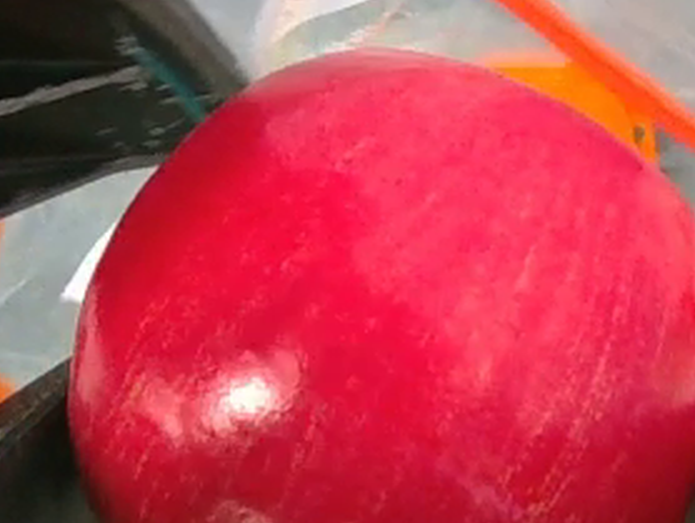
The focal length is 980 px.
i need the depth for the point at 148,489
10.1 centimetres
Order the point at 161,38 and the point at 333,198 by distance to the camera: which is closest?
The point at 333,198
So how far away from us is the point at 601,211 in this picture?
10.4 centimetres
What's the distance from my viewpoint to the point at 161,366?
10.0 centimetres
